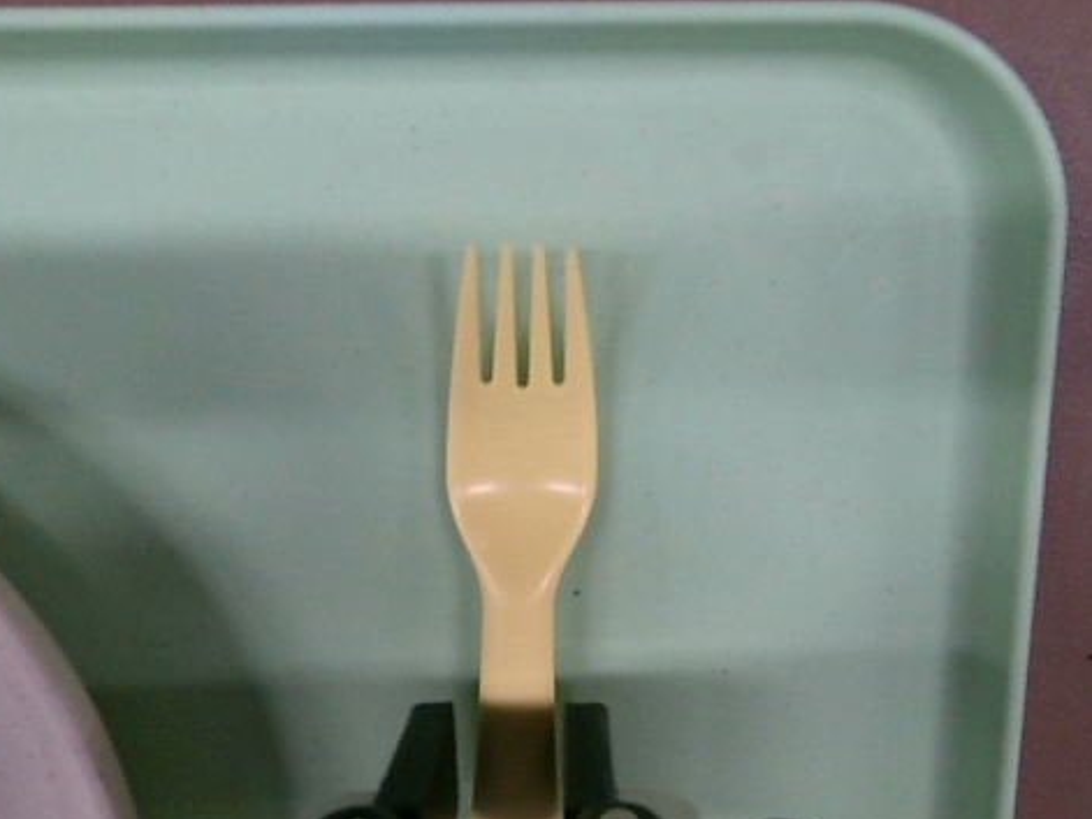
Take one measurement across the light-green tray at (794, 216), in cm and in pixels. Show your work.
Physical size ~ 13.0 cm
Edges: (388, 756), (455, 7)
Apparent size = sqrt((455 - 388)**2 + (756 - 7)**2) = 752 px
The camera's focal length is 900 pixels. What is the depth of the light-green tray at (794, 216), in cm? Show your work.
Distance from the camera = focal length * physical size / apparent size = 900 * 13.0 / 752 = 15.6 cm
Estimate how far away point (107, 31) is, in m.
0.140
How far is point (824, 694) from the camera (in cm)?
16.4
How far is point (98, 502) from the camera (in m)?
0.158
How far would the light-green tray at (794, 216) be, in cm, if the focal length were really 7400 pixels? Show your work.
Distance from the camera = focal length * physical size / apparent size = 7400 * 13.0 / 752 = 127.9 cm
